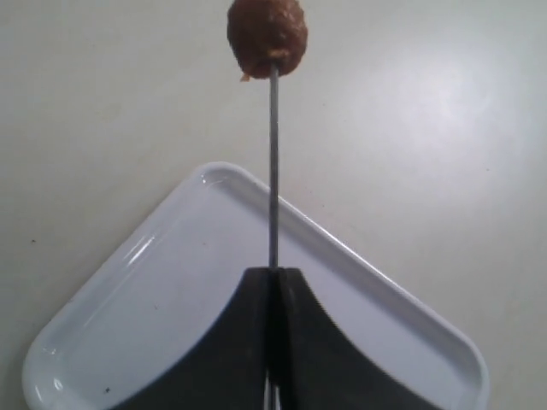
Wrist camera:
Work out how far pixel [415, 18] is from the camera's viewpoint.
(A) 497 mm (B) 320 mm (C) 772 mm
A
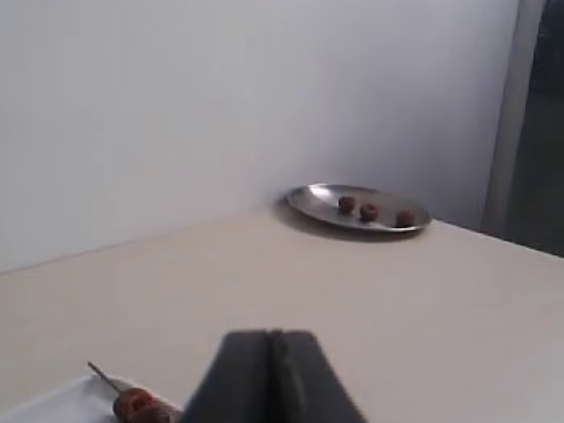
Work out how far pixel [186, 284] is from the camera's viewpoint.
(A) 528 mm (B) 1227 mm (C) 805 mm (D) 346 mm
C
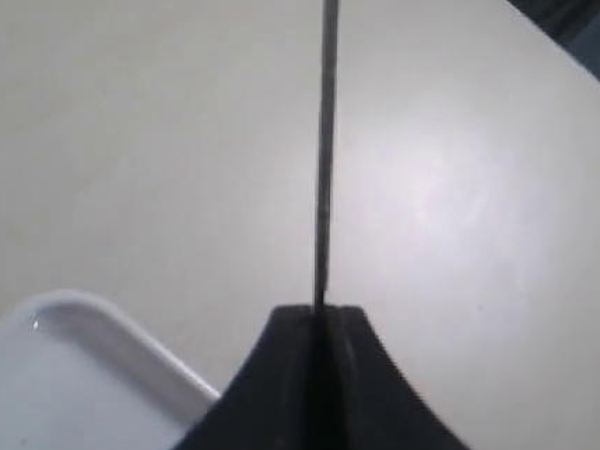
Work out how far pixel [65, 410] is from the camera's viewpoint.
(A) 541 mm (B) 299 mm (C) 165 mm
B
